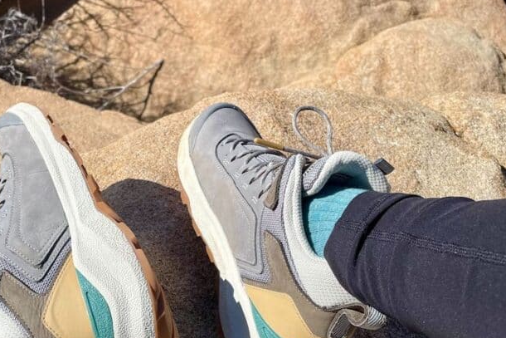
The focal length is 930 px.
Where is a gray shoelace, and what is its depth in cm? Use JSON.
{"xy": [274, 153], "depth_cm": 99.9}
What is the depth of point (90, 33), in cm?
146.3
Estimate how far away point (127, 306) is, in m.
0.820
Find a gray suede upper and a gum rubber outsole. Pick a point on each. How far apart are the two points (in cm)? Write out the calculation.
Gray suede upper: pixel (24, 210), depth: about 89.4 cm
Gum rubber outsole: pixel (154, 286), depth: about 82.6 cm
Gap across the image: about 14.3 cm
Depth gap = 89.4 - 82.6 = 6.8 cm
Straight-line distance = sqrt(gap across the image^2 + depth gap^2) = sqrt(14.3^2 + 6.8^2) = 15.8 cm
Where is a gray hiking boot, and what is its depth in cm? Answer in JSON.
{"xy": [55, 271], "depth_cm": 85.0}
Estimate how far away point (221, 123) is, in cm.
101.5
